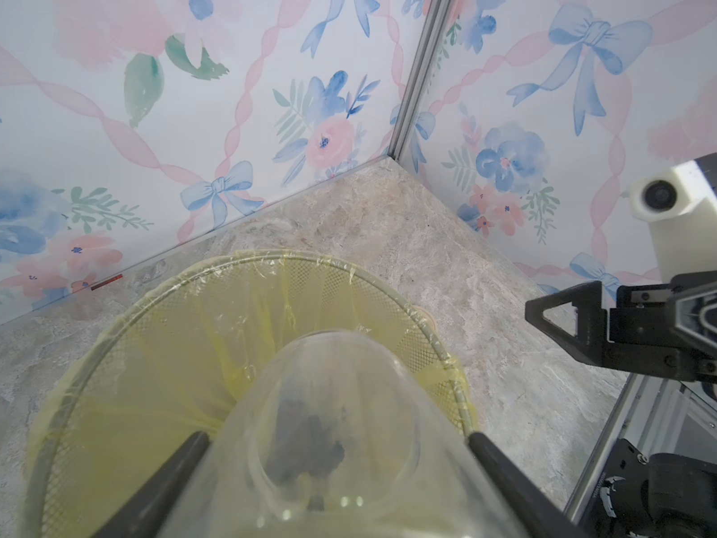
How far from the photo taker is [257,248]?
1.968 feet

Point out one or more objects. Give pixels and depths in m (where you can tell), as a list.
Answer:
- clear jar (332,372)
- yellow-lined bin (155,297): 0.213 m

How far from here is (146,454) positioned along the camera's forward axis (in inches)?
8.02

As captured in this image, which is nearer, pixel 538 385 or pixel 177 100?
pixel 177 100

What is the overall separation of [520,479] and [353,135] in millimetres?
741

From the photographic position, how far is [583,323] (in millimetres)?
260

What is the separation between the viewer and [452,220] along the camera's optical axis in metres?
0.745

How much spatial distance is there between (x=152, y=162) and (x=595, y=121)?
28.85 inches

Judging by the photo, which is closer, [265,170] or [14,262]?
[14,262]

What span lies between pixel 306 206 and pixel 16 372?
527mm

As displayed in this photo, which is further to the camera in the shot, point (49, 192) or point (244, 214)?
point (244, 214)

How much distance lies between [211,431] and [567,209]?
701 mm

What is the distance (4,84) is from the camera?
303mm

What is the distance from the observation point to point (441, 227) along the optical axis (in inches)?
28.40

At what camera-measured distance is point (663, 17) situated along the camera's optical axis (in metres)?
0.433

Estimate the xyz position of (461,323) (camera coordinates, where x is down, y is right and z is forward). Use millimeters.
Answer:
(99, 199, 591)

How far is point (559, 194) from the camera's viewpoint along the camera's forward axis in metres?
0.620

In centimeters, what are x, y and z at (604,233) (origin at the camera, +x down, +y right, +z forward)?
(-6.2, 46.5, 59.0)
